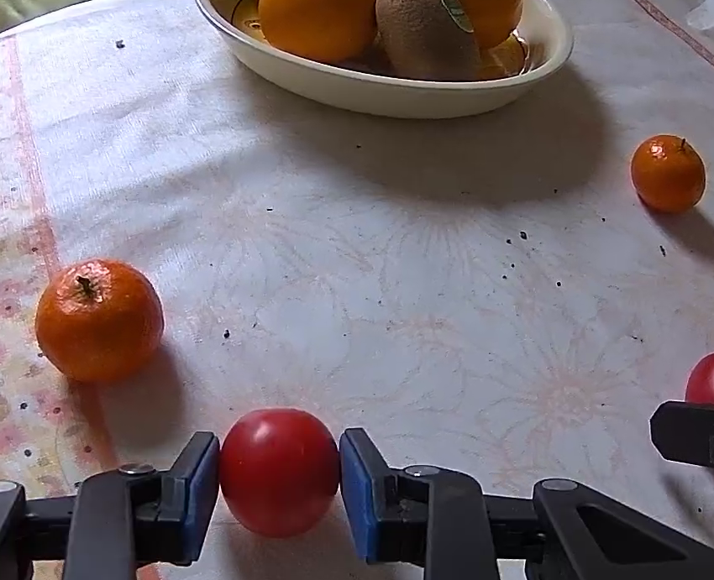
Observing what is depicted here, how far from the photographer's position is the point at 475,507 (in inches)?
3.67

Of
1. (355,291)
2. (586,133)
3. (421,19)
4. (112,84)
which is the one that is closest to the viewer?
(355,291)

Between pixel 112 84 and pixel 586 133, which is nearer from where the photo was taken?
pixel 112 84

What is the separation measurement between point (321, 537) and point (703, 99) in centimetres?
36.7

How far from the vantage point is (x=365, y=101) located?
0.260 meters

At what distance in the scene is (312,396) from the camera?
193 mm

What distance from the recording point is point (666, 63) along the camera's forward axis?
380 millimetres

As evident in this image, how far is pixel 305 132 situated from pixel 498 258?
0.102m

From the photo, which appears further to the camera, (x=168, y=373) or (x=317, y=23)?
(x=317, y=23)

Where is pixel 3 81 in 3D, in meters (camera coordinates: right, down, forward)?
(-0.181, -0.112, 0.277)

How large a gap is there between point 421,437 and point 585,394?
0.209 feet

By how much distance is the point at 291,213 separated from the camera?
240 millimetres

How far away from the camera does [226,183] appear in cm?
24.6

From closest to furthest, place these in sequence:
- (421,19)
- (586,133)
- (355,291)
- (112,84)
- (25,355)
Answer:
(25,355) < (355,291) < (421,19) < (112,84) < (586,133)

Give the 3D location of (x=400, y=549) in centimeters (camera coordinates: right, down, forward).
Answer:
(0.8, 4.5, 10.3)

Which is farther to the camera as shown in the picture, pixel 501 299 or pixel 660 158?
pixel 660 158

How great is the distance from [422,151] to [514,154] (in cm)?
4.6

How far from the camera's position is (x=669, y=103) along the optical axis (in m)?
0.343

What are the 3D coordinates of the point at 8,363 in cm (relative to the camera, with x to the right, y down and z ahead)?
(-11.4, 2.4, 18.3)

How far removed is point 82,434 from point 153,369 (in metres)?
0.031

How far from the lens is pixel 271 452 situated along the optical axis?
14.1 cm

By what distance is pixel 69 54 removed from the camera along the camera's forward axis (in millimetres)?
297

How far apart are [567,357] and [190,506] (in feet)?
0.501
